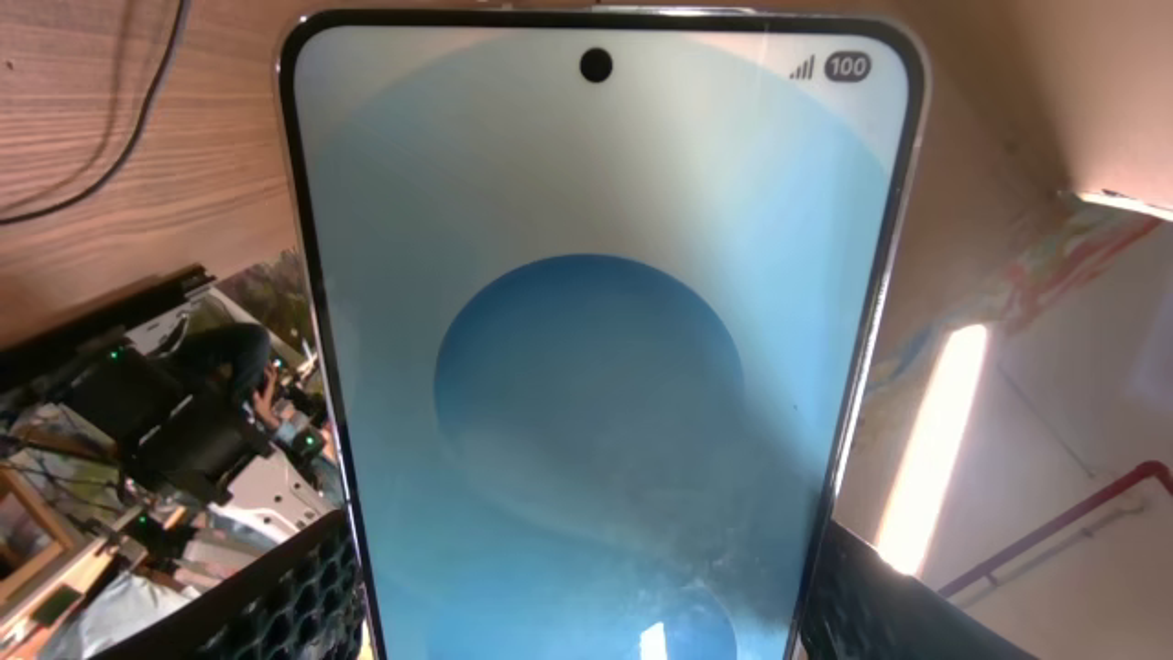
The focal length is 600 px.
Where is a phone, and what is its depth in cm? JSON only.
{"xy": [600, 182], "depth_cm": 6.8}
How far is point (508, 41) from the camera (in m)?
0.06
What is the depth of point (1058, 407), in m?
2.40
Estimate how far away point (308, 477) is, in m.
0.51
